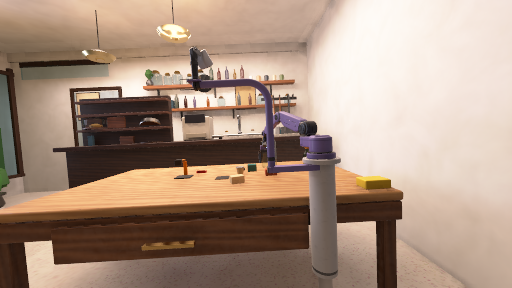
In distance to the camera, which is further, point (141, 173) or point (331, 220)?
point (141, 173)

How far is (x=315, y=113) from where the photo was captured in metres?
4.211

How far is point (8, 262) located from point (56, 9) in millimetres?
3902

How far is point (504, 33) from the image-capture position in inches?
41.87

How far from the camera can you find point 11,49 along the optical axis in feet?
13.908

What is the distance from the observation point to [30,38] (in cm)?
384.2

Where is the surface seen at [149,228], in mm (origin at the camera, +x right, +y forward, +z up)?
(-516, 942, -410)

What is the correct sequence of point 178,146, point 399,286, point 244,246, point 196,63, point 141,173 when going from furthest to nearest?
point 178,146 → point 141,173 → point 399,286 → point 244,246 → point 196,63

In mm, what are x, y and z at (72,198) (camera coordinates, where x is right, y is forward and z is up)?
(-1086, 1150, -322)

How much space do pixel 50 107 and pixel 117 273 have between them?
5027 millimetres

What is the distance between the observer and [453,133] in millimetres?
1359

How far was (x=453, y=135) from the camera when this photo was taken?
4.460 ft

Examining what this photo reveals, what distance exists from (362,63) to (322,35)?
5.202 feet

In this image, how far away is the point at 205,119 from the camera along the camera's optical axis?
3.486m

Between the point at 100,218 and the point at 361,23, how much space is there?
309.8 centimetres

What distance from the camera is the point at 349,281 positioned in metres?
1.417

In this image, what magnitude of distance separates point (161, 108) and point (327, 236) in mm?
3306

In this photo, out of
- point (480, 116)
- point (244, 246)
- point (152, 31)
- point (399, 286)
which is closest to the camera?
point (244, 246)

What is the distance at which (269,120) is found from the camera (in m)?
0.825

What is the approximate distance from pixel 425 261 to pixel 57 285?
2945 millimetres

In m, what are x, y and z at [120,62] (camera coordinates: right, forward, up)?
(-3.148, 4.514, 1.893)

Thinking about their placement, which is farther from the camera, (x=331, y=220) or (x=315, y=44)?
(x=315, y=44)

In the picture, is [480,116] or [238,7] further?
[238,7]
